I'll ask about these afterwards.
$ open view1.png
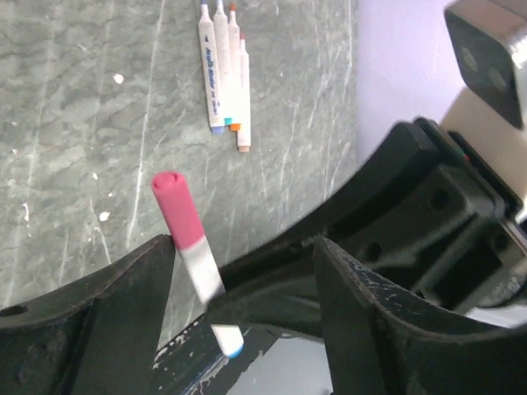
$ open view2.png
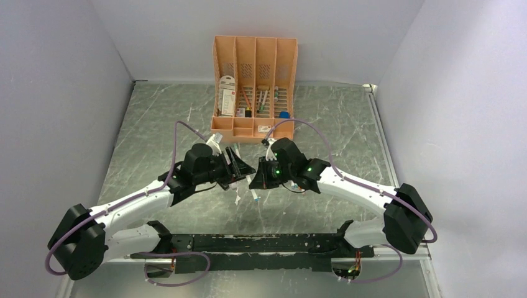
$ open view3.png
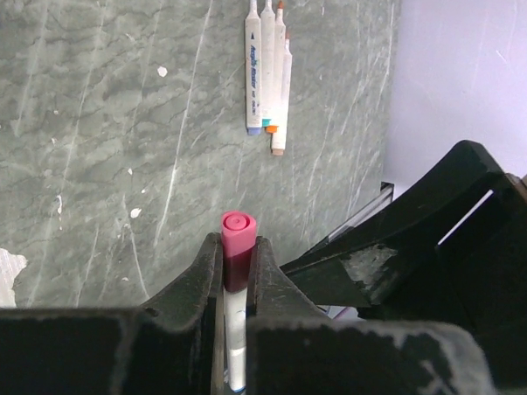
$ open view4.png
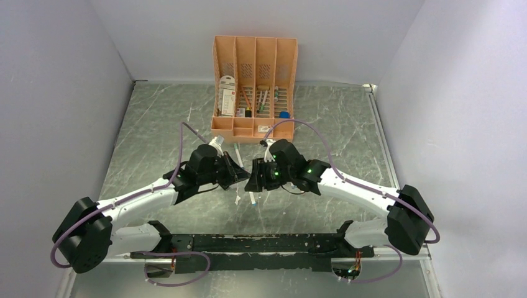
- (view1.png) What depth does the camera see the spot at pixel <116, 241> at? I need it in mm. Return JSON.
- {"value_mm": 271}
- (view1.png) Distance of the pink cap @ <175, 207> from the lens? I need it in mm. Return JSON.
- {"value_mm": 135}
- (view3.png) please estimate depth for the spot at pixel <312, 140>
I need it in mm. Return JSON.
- {"value_mm": 436}
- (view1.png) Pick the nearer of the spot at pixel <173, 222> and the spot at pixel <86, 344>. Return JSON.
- {"value": "spot at pixel <86, 344>"}
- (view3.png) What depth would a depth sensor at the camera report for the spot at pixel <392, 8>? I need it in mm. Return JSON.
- {"value_mm": 554}
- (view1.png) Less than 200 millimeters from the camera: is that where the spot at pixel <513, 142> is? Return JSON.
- {"value": true}
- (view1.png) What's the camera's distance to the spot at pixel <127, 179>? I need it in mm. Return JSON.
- {"value_mm": 272}
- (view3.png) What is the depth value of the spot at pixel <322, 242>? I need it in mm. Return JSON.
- {"value_mm": 520}
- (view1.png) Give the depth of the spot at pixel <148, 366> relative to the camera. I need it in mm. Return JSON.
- {"value_mm": 118}
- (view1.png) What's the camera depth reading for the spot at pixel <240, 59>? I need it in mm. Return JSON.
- {"value_mm": 352}
